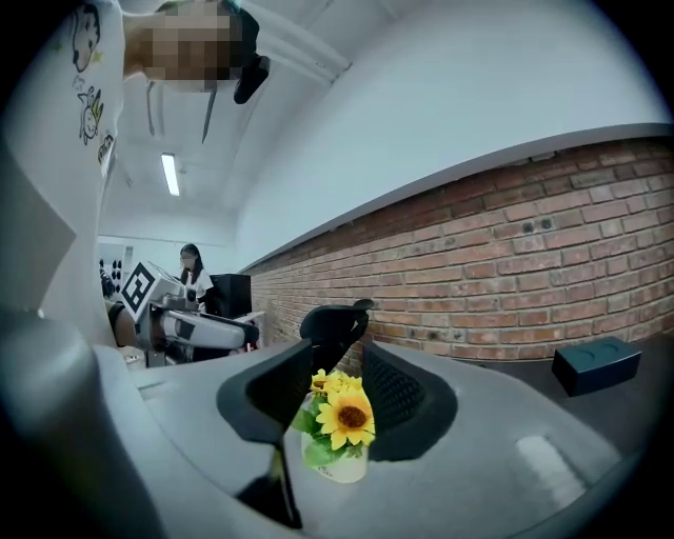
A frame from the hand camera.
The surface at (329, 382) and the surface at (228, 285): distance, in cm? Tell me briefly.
About 165.1 cm, straight-line.
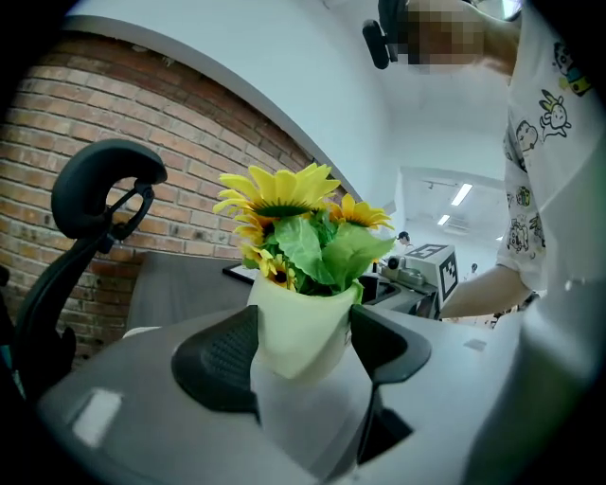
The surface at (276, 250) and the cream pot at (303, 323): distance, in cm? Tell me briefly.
About 4.8 cm, straight-line.
